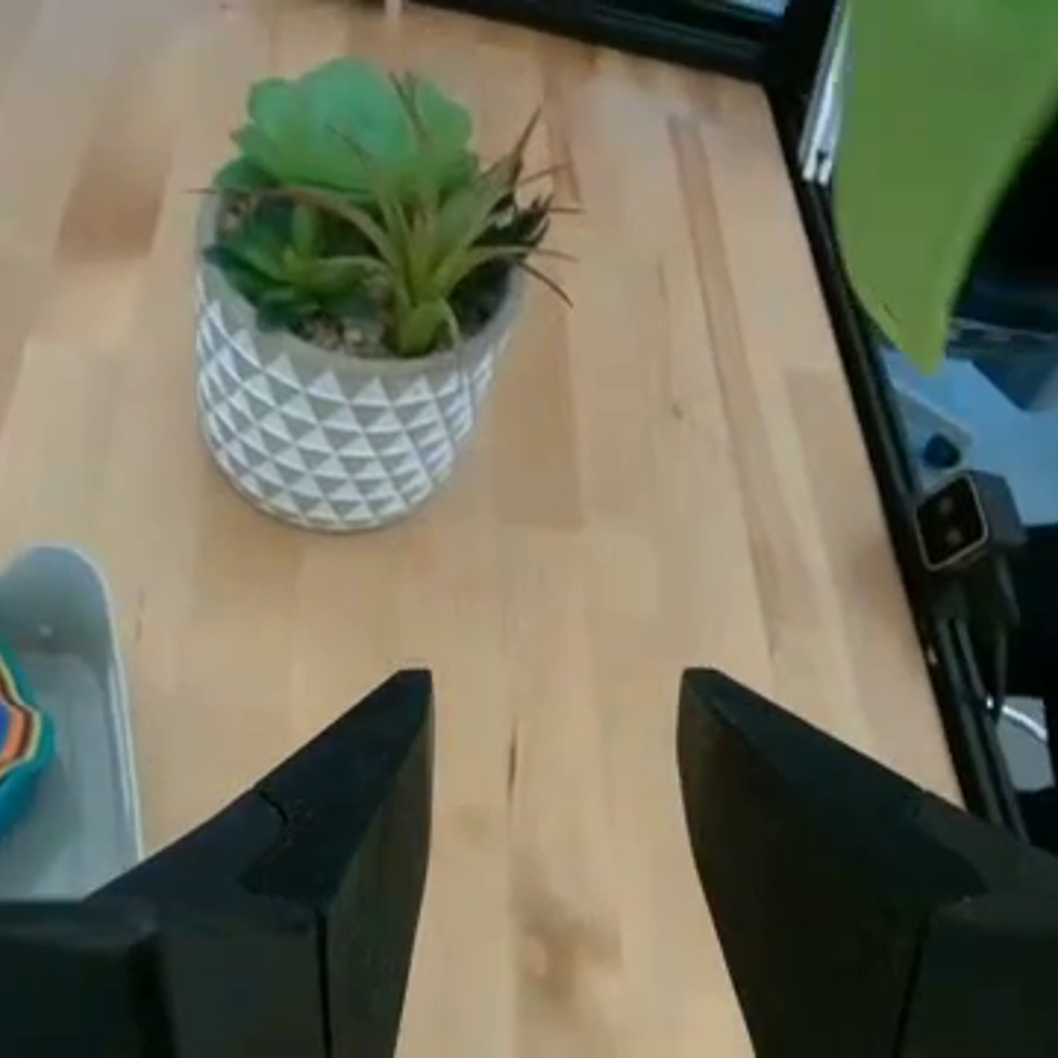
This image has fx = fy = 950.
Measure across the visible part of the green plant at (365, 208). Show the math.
Real span ~ 12.3 cm
Edges: (225, 168), (530, 256)
Apparent span = sqrt((530 - 225)**2 + (256 - 168)**2) = 317 px
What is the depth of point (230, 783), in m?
0.381
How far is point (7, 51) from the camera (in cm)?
55.9
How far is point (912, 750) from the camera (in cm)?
47.5
